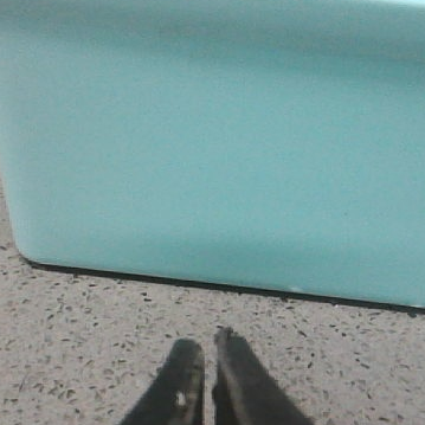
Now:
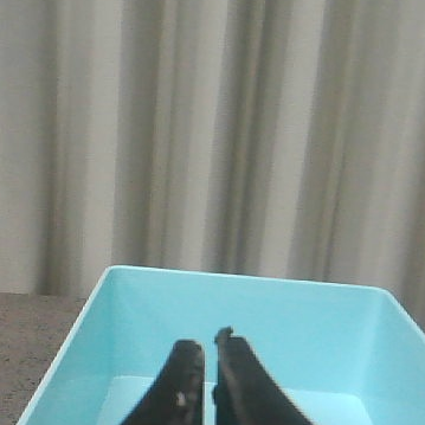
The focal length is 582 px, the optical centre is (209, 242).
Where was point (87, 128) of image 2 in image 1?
out of view
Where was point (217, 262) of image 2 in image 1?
out of view
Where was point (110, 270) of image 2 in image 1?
out of view
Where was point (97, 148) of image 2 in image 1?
out of view
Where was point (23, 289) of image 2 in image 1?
out of view
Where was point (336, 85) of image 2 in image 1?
out of view
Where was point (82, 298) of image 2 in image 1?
out of view
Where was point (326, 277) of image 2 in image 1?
out of view
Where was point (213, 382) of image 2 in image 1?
moved
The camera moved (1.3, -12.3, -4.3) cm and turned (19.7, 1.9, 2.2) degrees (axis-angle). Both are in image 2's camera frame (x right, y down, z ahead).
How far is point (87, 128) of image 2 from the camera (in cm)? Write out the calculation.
Same point in image 1: out of view, so can't triangulate
Estimated depth ≈ 65.4 cm
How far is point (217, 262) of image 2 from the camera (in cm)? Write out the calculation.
Same point in image 1: out of view, so can't triangulate
Estimated depth ≈ 69.7 cm
